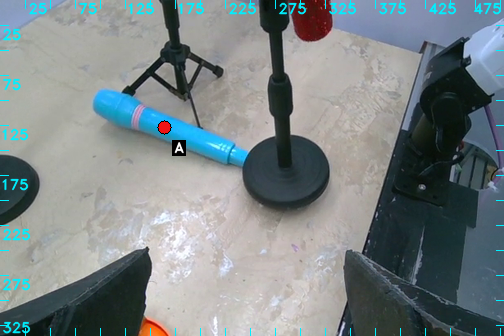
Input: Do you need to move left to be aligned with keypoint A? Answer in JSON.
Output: {"estimate": true}
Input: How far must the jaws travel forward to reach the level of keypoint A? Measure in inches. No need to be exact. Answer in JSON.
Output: {"estimate_in": 12}
